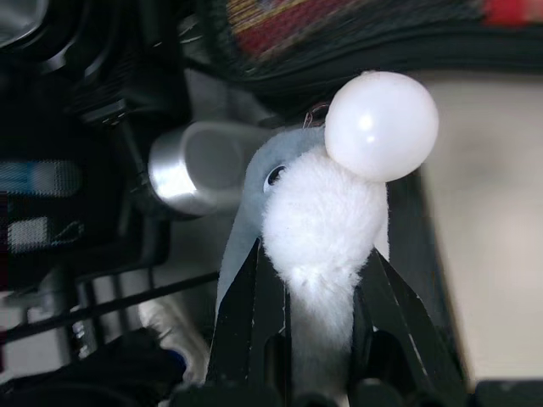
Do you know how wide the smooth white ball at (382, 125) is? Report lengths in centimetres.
About 2.2 centimetres.
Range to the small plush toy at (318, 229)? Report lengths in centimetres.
Depth: 6.7 centimetres.
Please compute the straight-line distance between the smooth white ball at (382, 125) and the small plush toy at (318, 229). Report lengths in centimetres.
It comes to 2.3 centimetres.
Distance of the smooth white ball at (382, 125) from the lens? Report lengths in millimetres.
62 millimetres from the camera.
